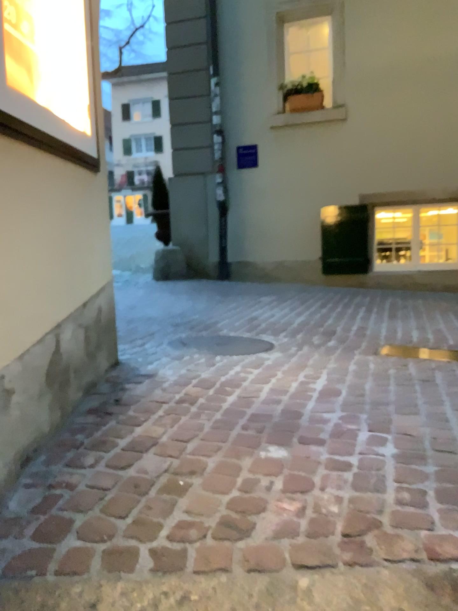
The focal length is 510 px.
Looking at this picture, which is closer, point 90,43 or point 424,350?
point 90,43

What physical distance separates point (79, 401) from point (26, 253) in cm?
74

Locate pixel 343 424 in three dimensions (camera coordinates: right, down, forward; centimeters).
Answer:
(43, 47, 190)

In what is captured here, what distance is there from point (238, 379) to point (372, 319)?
2077 millimetres

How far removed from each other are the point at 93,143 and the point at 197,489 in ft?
5.17

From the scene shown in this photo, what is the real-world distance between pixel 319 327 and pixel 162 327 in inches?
47.2

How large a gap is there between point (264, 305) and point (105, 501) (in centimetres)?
355

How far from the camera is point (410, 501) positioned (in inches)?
54.0

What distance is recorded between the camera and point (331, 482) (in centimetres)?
148

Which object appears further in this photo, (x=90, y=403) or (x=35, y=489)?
(x=90, y=403)

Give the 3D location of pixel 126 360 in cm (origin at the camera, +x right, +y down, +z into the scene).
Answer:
(-55, 34, 280)

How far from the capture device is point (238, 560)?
3.84 feet

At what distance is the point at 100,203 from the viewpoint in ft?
8.18

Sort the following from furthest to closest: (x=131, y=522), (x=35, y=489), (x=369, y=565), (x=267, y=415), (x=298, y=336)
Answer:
(x=298, y=336) → (x=267, y=415) → (x=35, y=489) → (x=131, y=522) → (x=369, y=565)

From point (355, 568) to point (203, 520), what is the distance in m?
0.40

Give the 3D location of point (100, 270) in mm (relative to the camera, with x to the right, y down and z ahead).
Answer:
(-614, -140, 2457)

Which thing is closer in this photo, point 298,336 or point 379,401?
point 379,401

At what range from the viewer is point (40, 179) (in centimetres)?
177

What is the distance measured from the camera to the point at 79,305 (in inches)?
85.5

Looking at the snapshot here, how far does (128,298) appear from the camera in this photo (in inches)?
191

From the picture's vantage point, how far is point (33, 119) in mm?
1627

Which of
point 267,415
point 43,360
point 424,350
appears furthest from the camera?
point 424,350

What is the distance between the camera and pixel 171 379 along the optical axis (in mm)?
2480
